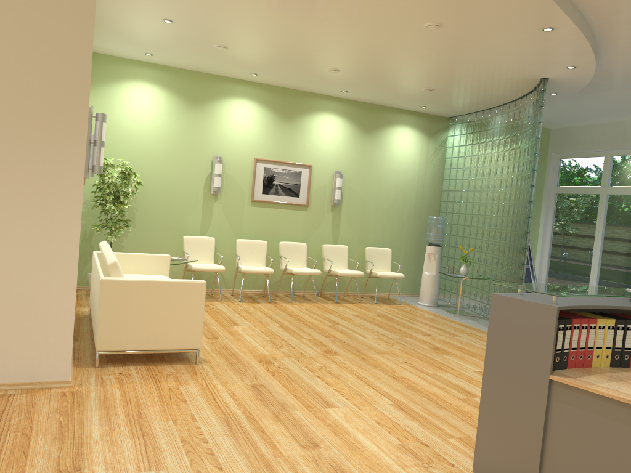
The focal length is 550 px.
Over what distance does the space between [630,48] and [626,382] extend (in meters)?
4.50

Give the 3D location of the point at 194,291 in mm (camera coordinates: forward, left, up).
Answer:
(4767, 1056, -481)

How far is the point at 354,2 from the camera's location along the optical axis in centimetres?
493

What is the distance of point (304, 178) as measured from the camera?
9042 millimetres

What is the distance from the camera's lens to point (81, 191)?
3948mm

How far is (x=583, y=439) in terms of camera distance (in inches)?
109

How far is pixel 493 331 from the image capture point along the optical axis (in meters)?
3.15

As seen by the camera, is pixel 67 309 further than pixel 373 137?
No

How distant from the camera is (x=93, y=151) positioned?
14.3 ft

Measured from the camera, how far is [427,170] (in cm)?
1002

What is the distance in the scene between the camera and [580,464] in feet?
9.08

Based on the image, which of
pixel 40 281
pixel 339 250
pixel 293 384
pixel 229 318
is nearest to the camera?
pixel 40 281

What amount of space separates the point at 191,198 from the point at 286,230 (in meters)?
1.63

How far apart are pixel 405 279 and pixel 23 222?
23.8 feet

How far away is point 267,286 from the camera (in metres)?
8.95

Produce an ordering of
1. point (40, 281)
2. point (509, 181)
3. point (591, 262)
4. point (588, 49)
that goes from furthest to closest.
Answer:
point (591, 262) → point (509, 181) → point (588, 49) → point (40, 281)

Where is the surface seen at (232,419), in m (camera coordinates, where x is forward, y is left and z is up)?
(3.70, 0.56, -1.24)

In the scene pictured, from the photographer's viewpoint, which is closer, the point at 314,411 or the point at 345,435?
the point at 345,435

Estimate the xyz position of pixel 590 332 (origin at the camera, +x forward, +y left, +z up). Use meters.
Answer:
(3.11, -1.56, -0.55)

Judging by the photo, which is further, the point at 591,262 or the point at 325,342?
the point at 591,262

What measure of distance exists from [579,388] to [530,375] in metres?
0.26

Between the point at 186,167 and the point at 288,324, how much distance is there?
3052 mm

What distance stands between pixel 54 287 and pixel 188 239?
426cm
